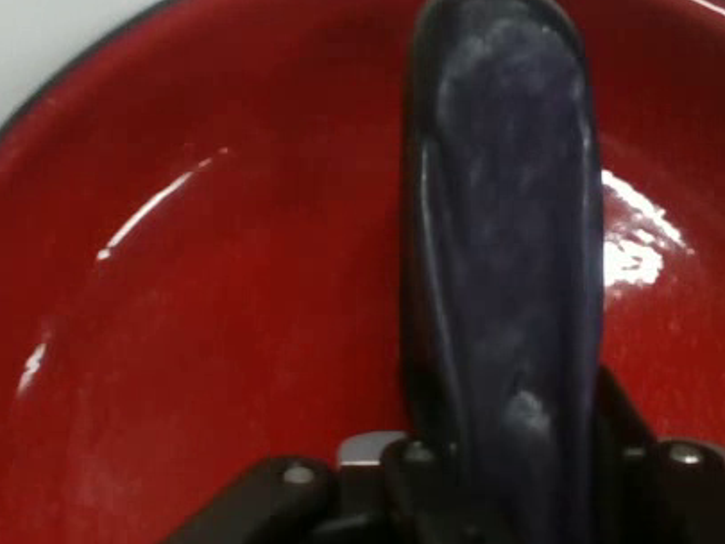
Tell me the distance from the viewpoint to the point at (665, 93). 25.0 cm.
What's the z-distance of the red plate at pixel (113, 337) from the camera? 25.1 cm.
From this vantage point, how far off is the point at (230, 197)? 26.0 cm.
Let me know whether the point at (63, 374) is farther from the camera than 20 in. No.
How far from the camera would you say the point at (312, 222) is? 25.9 cm.
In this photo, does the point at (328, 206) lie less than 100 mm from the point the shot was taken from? No.
